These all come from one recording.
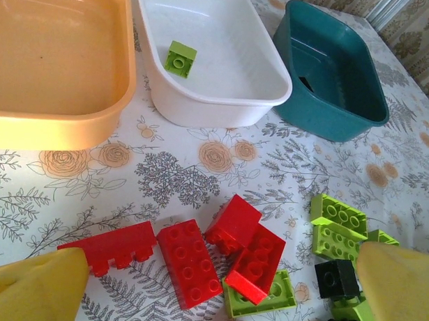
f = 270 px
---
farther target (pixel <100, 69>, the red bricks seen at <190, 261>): pixel <100, 69>
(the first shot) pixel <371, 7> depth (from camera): 74 centimetres
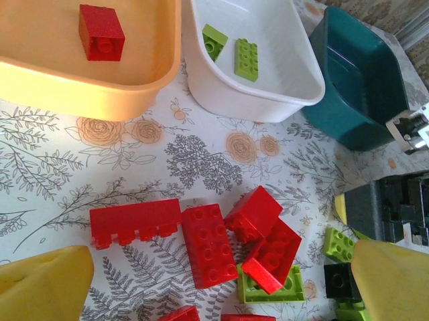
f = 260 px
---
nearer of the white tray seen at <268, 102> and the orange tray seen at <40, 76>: the orange tray
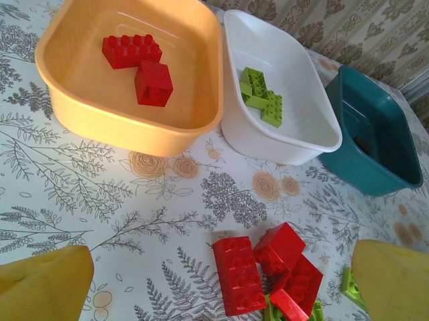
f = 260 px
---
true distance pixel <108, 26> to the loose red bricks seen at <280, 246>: 34 centimetres
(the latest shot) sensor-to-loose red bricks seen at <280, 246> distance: 25 centimetres
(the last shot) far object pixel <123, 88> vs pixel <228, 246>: pixel <123, 88>
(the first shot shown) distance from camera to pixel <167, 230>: 22 centimetres
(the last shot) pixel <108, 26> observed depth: 34 centimetres
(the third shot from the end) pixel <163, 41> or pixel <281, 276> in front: pixel <281, 276>
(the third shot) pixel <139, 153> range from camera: 27 centimetres
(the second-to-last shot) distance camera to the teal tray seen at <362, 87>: 48 centimetres
